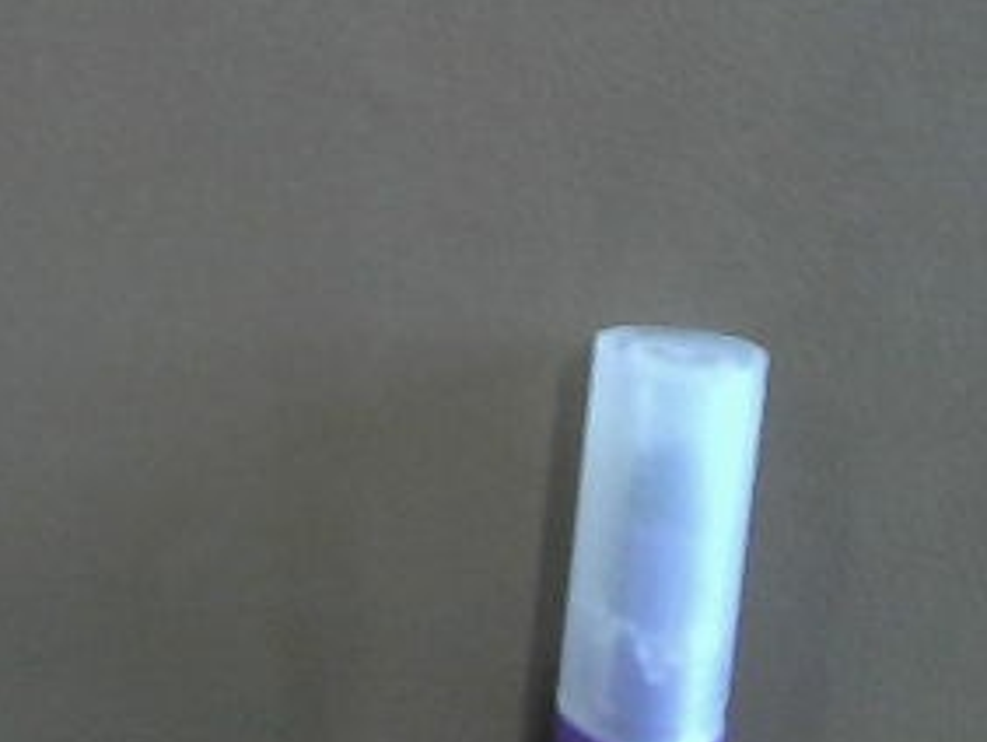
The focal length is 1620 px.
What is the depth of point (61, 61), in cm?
14.5
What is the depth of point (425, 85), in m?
0.15
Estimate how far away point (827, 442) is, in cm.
15.4
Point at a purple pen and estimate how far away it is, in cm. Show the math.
Position in the image: (670, 435)
Opposite edges: (561, 656), (728, 673)
Apparent span = sqrt((728 - 561)^2 + (673 - 656)^2) = 168 px
Physical span: about 1.5 cm
Distance from the camera = focal length * physical span / apparent span = 1620 * 1.5 / 168 = 14.5 cm
